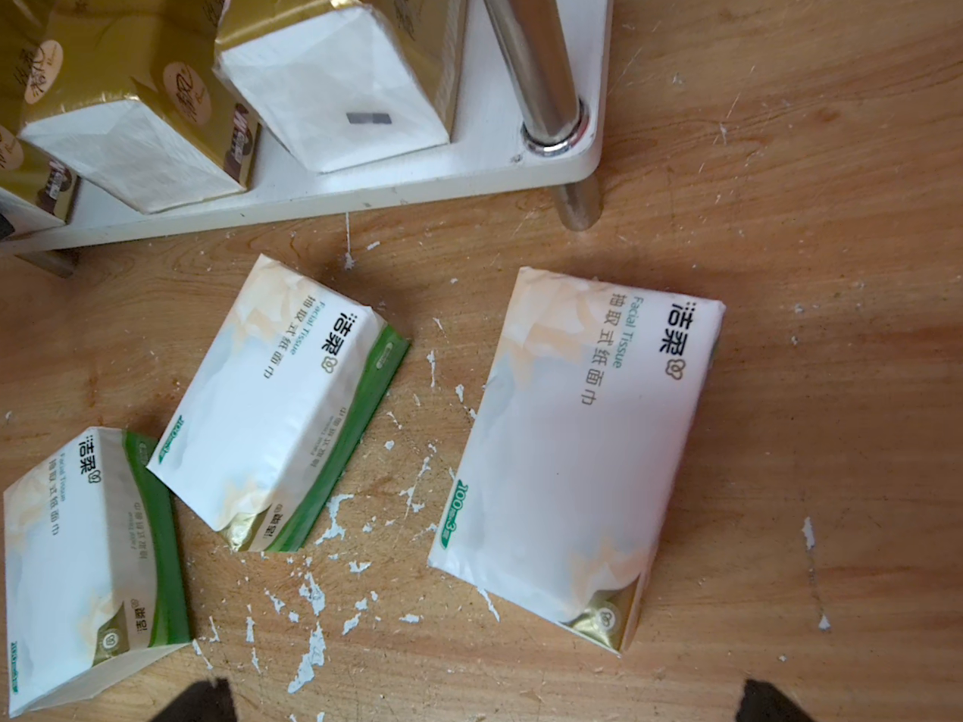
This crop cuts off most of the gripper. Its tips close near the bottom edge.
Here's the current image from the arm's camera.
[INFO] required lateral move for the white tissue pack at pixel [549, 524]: Right.
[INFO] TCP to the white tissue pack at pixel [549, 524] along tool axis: 10 centimeters.
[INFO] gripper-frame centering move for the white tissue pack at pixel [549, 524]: 2 centimeters to the right; 4 centimeters down.
